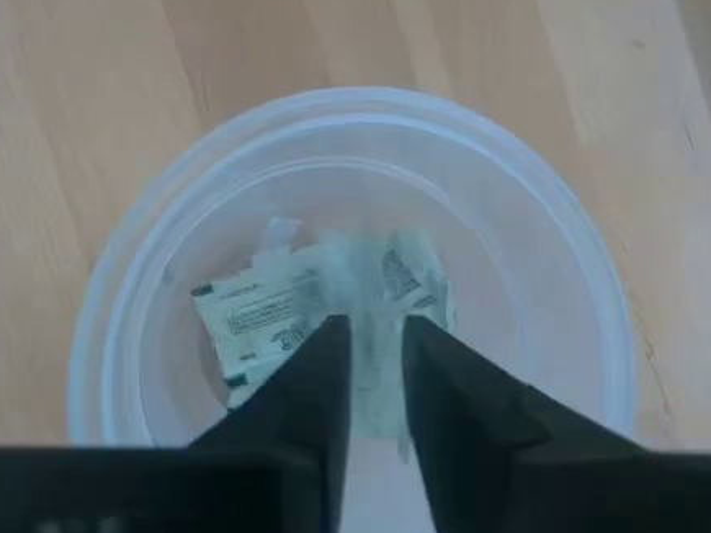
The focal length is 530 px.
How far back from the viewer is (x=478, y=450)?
2.62 inches

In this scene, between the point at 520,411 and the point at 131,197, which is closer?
the point at 520,411

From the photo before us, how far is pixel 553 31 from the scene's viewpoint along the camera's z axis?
0.715 ft

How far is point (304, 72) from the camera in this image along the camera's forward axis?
0.607 ft

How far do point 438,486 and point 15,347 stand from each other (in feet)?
0.440

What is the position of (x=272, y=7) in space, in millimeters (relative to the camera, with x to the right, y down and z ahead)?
(-29, -91, 183)

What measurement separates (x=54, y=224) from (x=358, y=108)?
11.0 cm

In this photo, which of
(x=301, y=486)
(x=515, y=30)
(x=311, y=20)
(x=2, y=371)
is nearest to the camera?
(x=301, y=486)

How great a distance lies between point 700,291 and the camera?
230mm

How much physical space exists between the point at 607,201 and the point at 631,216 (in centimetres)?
1.3

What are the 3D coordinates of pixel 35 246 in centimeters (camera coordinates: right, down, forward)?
(-9.8, -0.6, 15.5)

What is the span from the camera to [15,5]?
157 millimetres

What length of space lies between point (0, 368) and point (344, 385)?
0.403 ft

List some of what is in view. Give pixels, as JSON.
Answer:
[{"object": "clear cup", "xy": [116, 301]}]

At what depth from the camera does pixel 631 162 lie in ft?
0.737

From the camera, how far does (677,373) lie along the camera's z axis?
0.224m

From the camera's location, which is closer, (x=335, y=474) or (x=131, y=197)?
(x=335, y=474)

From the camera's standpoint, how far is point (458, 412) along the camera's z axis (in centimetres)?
7.2
